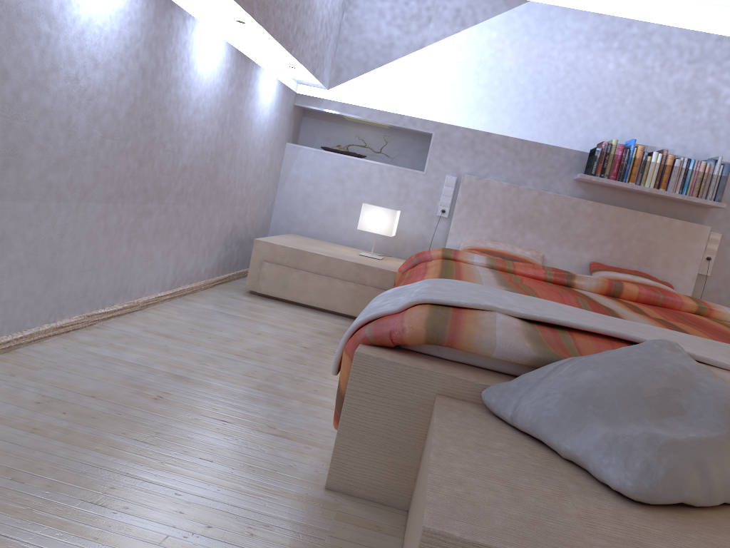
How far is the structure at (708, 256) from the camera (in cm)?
422.9
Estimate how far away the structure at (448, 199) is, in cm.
443.6
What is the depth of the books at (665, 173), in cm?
411.8
